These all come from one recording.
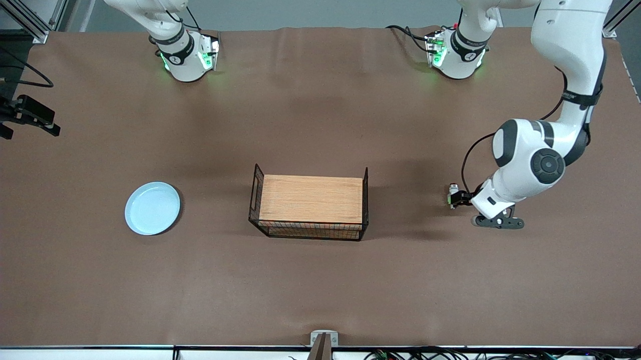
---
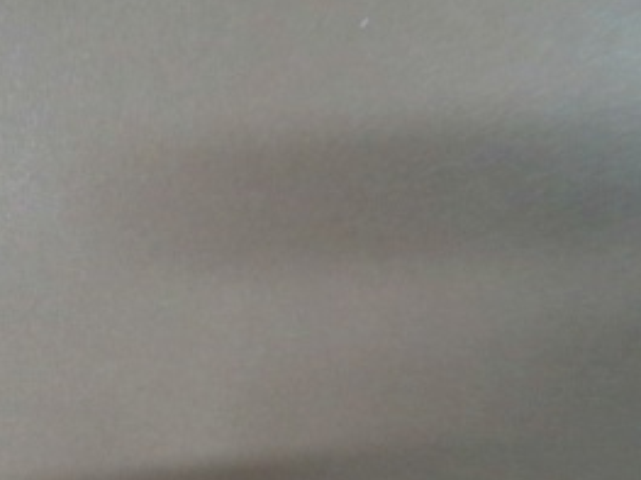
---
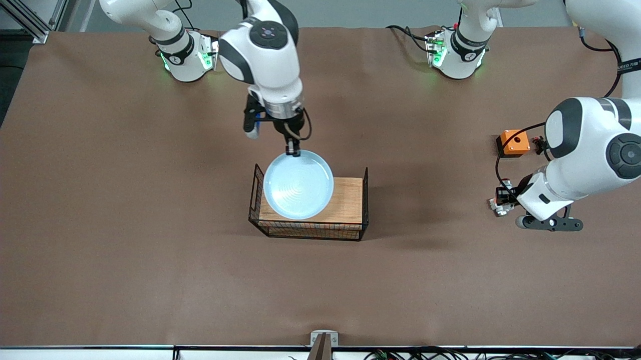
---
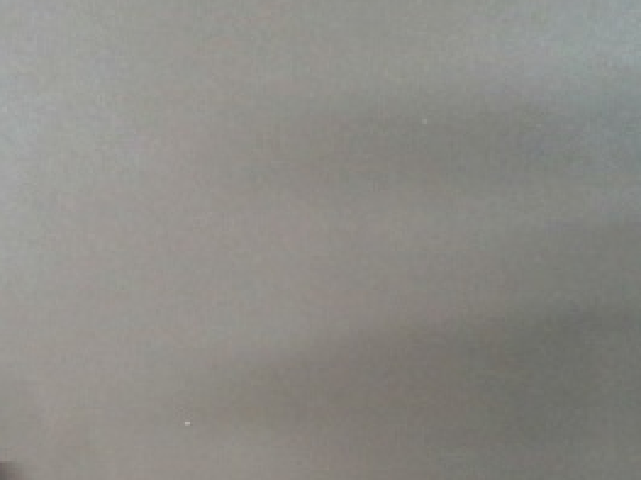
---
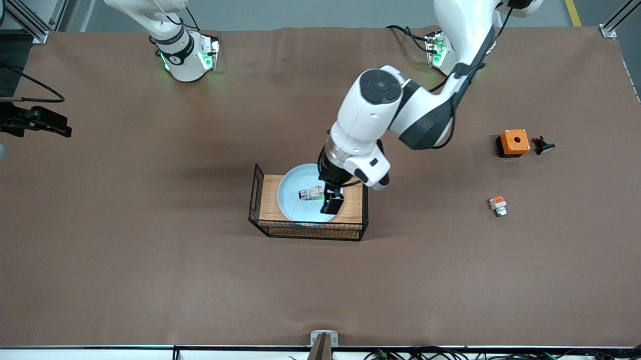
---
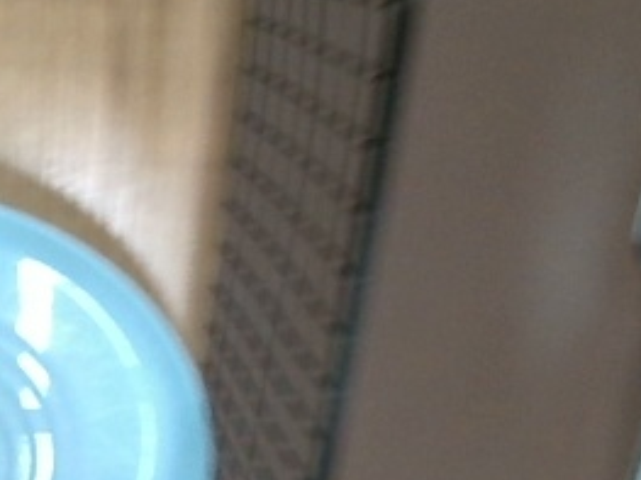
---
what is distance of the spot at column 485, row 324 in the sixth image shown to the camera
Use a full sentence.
Looking through the camera, the spot at column 485, row 324 in the sixth image shown is about 51.4 cm away.
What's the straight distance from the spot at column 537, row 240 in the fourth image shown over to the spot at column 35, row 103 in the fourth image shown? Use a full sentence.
In the real scene, the spot at column 537, row 240 in the fourth image shown and the spot at column 35, row 103 in the fourth image shown are separated by 19.9 cm, point to point.
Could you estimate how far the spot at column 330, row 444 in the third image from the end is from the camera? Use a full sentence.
Relative to the camera, the spot at column 330, row 444 in the third image from the end sits at a depth of 38.1 cm.
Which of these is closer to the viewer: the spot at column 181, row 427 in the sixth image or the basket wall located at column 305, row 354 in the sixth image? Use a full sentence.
Of the spot at column 181, row 427 in the sixth image and the basket wall located at column 305, row 354 in the sixth image, nearest the camera position is the basket wall located at column 305, row 354 in the sixth image.
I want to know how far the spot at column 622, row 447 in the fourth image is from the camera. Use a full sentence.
The camera is separated from the spot at column 622, row 447 in the fourth image by 39.6 cm.
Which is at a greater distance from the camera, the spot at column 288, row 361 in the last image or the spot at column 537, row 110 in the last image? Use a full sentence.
Looking at the spot at column 288, row 361 in the last image and the spot at column 537, row 110 in the last image, the one further back is the spot at column 537, row 110 in the last image.
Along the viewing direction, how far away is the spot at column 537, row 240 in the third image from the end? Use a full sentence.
The z-distance from the camera to the spot at column 537, row 240 in the third image from the end is 38.1 cm.
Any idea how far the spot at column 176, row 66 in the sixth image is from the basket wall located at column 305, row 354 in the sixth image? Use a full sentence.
The basket wall located at column 305, row 354 in the sixth image lies at a distance from the spot at column 176, row 66 in the sixth image of about 9.4 cm.
